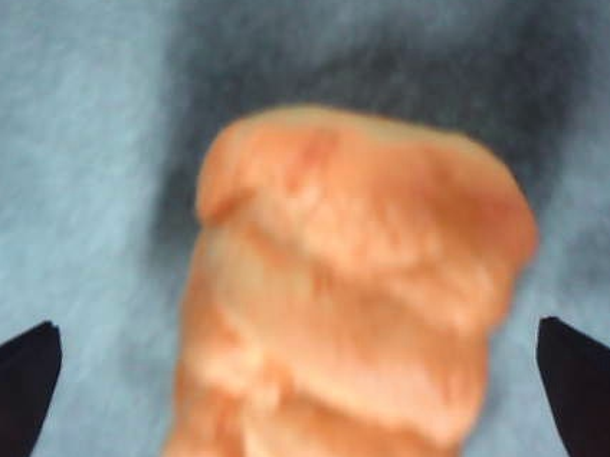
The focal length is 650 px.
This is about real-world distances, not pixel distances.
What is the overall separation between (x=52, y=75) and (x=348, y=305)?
0.081 m

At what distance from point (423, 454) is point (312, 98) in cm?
6.9

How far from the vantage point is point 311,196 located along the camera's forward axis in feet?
0.329

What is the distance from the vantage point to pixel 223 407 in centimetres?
10.6

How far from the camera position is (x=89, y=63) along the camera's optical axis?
132mm

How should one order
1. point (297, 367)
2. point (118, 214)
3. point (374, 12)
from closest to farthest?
1. point (297, 367)
2. point (374, 12)
3. point (118, 214)

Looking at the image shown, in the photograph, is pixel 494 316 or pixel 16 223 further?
pixel 16 223

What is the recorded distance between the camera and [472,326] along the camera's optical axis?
10.2 cm

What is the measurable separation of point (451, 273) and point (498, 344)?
51 millimetres

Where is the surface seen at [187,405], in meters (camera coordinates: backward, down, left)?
(-0.112, 0.030, 0.020)

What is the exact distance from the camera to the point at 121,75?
132mm

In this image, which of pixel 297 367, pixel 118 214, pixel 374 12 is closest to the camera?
pixel 297 367

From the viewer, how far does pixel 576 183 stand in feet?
0.426

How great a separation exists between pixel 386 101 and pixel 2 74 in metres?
0.081

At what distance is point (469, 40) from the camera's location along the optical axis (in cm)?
12.3

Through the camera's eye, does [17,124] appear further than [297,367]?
Yes

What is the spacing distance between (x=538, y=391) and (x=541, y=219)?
0.040m

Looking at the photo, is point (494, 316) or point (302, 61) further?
point (302, 61)

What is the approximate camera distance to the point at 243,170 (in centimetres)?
10.6

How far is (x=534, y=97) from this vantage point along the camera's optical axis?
0.410ft

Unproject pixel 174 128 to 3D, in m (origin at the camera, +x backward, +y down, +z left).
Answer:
(-0.135, -0.021, 0.027)

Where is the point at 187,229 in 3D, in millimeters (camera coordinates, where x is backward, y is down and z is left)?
(-142, 0, 26)

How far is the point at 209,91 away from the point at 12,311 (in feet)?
0.237
